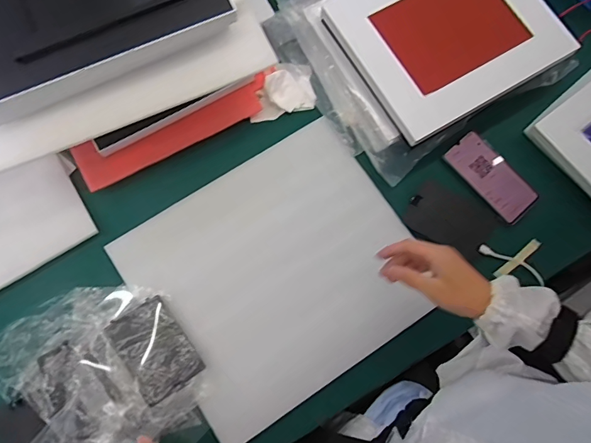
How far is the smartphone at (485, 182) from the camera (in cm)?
65.7
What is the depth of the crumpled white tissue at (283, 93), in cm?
67.6
